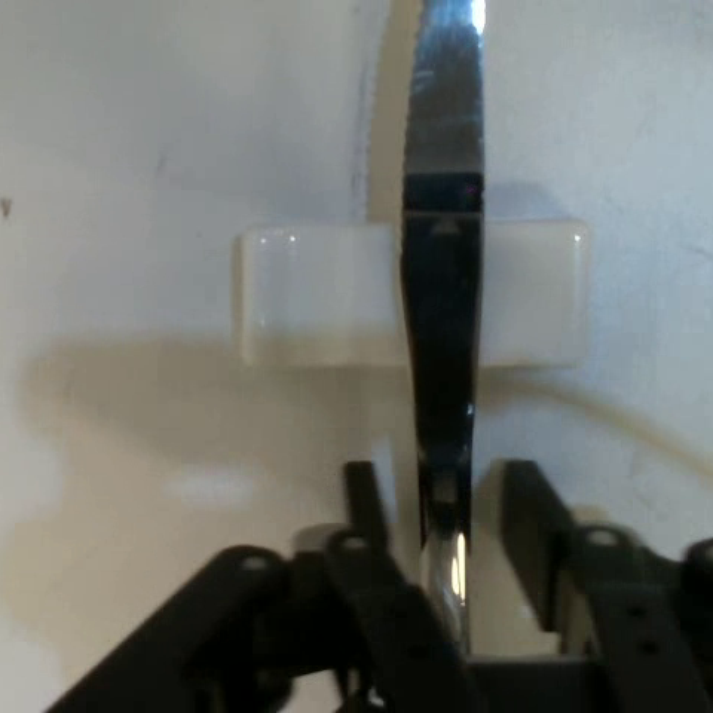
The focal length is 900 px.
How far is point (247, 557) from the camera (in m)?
0.136
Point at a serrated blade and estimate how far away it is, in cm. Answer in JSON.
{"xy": [443, 352], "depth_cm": 17.6}
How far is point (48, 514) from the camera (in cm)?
21.2
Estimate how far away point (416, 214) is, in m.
0.173
